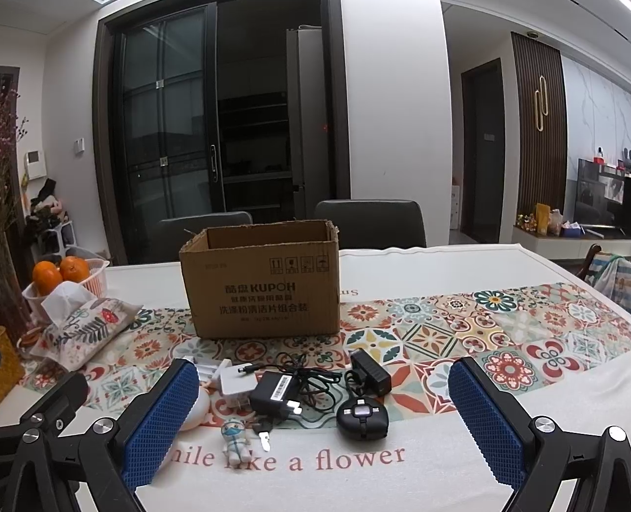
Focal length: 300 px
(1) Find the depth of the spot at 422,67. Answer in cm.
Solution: roughly 135.1 centimetres
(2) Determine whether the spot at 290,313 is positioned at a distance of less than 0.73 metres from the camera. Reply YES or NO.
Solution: YES
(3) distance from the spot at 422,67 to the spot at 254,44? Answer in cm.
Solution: roughly 189.4 centimetres
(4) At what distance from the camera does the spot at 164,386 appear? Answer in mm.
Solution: roughly 88 millimetres
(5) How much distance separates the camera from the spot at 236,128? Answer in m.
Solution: roughly 3.305 metres
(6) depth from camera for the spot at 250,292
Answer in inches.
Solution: roughly 16.6 inches
